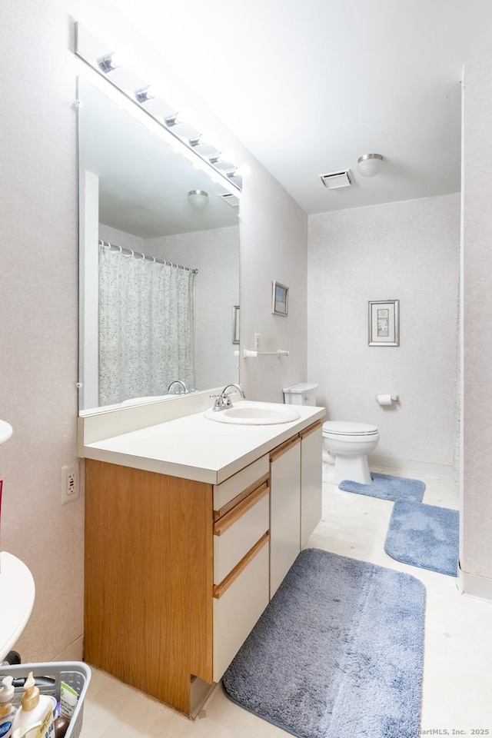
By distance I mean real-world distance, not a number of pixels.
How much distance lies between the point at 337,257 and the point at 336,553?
251cm

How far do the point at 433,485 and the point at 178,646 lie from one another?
2.49 metres

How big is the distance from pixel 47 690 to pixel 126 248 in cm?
137

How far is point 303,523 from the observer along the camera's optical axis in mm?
1818

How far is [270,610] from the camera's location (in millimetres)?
1586

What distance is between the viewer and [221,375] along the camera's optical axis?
2.13 meters

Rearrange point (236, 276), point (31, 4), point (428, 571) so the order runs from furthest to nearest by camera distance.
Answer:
point (236, 276) > point (428, 571) > point (31, 4)

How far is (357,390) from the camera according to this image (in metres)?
3.46

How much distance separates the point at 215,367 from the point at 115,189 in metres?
0.98

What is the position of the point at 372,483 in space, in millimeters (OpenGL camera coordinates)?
(990, -894, -2975)

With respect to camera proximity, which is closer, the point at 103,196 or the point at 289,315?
the point at 103,196

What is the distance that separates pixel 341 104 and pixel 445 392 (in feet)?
7.40

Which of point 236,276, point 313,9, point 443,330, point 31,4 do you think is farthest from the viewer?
point 443,330

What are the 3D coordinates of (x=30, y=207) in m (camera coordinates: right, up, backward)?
(-0.63, 0.47, -1.12)

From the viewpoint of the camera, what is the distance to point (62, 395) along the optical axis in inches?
48.8

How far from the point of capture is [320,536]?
7.20 feet

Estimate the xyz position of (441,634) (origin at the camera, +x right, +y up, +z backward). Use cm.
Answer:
(75, -102, -146)

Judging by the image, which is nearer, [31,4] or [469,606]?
[31,4]

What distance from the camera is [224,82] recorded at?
71.4 inches

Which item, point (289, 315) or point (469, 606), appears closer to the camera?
point (469, 606)

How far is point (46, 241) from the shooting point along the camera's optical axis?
1169 millimetres

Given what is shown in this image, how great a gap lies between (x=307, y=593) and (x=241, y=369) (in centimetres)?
123

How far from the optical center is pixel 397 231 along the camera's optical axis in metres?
3.24
